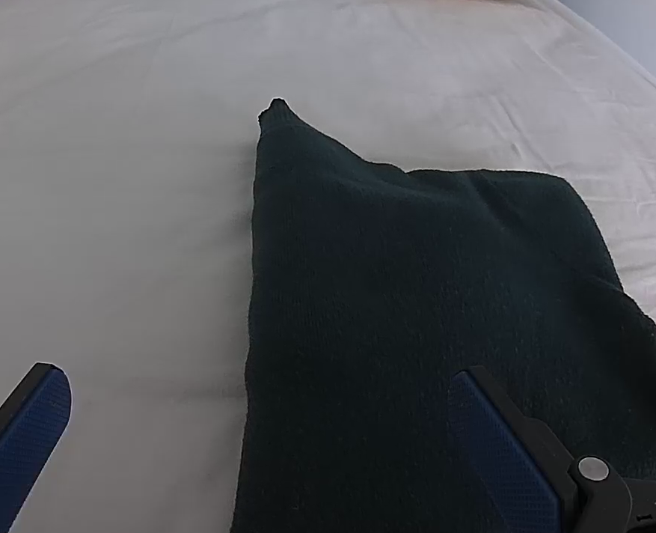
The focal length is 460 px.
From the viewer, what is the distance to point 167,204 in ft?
1.038

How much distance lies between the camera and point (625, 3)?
136.8 centimetres

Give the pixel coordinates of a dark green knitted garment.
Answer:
(422, 345)

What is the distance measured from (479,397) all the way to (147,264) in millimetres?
234

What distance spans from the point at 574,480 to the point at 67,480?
8.20 inches

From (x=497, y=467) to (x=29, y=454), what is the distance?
99mm

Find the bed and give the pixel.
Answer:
(63, 172)

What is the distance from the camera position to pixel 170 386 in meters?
0.226

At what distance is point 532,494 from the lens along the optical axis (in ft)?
0.242

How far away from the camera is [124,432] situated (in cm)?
20.4

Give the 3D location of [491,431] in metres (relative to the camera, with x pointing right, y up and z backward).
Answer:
(0.036, -0.036, -0.093)

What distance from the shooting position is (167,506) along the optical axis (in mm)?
184

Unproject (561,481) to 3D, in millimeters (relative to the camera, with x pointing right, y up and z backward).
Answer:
(43, -39, -70)

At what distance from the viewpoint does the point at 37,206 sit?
0.298 metres

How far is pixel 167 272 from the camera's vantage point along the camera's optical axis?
0.276 m

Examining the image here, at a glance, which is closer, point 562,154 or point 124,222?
point 124,222

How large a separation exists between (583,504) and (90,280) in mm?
279

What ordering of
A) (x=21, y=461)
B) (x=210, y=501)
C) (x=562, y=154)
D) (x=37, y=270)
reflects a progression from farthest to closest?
(x=562, y=154)
(x=37, y=270)
(x=210, y=501)
(x=21, y=461)
